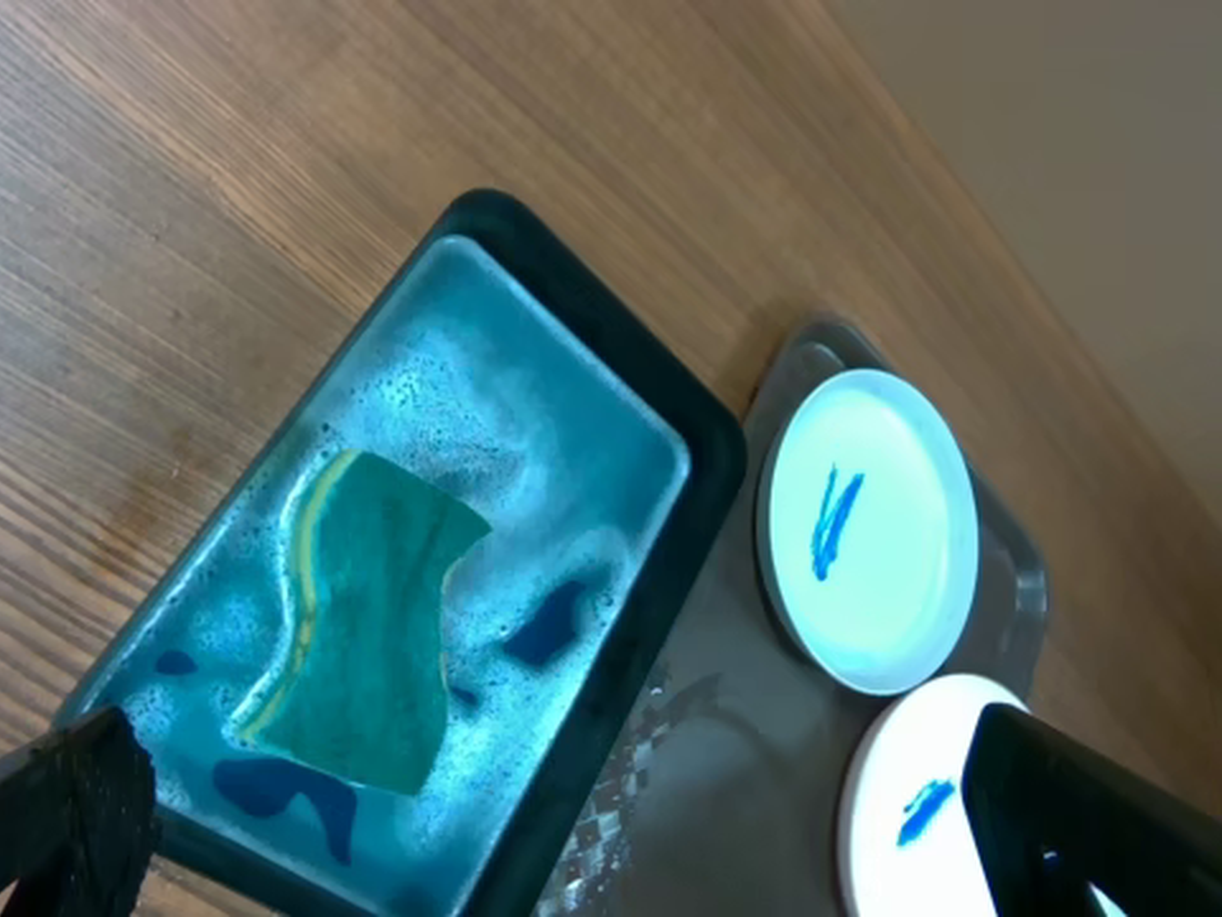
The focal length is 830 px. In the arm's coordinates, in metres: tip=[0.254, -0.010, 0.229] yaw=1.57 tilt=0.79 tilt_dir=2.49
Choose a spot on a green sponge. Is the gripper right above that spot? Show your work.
Green sponge: pixel (355, 711)
Going straight down, the gripper lands at: (210, 629)
Gap right in the picture ≈ 0.055 m
Gap up in the picture ≈ -0.033 m
Picture right, in the arm's axes = (cos(yaw), sin(yaw)) = (cos(1.57), sin(1.57)) = (0.001, 1.000)
Picture up, in the arm's axes = (-sin(yaw), cos(yaw)) = (-1.000, 0.001)
Move = gap right * picture right + gap up * picture up = 0.055 * (0.001, 1.000) + (-0.033) * (-1.000, 0.001) = (0.033, 0.055) m
Goal = tip + move = (0.254, -0.010) + (0.033, 0.055) = (0.287, 0.045) m
Distance to move = sqrt(0.033^2 + 0.055^2) = 0.064 m
Lined up (within 0.02 m)? 0.064 >= 0.02, so no
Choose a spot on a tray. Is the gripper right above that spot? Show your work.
Tray: pixel (500, 380)
Going straight down, the gripper lands at: (210, 629)
Gap right in the picture ≈ 0.115 m
Gap up in the picture ≈ 0.107 m
Picture right, in the arm's axes = (cos(yaw), sin(yaw)) = (cos(1.57), sin(1.57)) = (0.001, 1.000)
Picture up, in the arm's axes = (-sin(yaw), cos(yaw)) = (-1.000, 0.001)
Move = gap right * picture right + gap up * picture up = 0.115 * (0.001, 1.000) + 0.107 * (-1.000, 0.001) = (-0.107, 0.115) m
Goal = tip + move = (0.254, -0.010) + (-0.107, 0.115) = (0.147, 0.105) m
Distance to move = sqrt((-0.107)^2 + 0.115^2) = 0.157 m
Lined up (within 0.02 m)? 0.157 >= 0.02, so no
